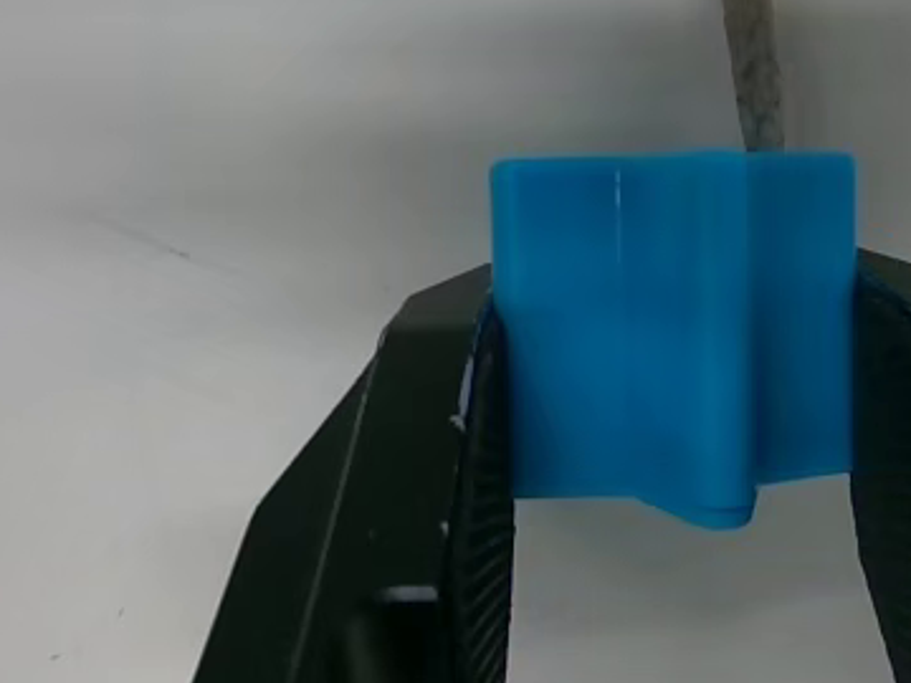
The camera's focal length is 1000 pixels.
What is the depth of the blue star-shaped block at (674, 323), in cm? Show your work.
True size: about 2.8 cm
Edges: (674, 153), (674, 514)
Size in pixels = 514 - 153 = 361 px
Depth = focal length * true size / size in pixels = 1000 * 2.8 / 361 = 7.8 cm
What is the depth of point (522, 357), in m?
0.08
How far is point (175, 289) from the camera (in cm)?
10.4
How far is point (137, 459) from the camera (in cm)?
10.4
